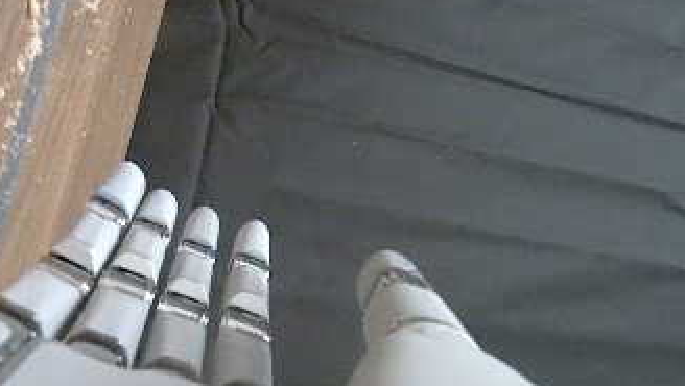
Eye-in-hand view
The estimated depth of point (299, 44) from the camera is 23 in.
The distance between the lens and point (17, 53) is 8 in.
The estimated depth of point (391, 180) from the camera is 23 in.
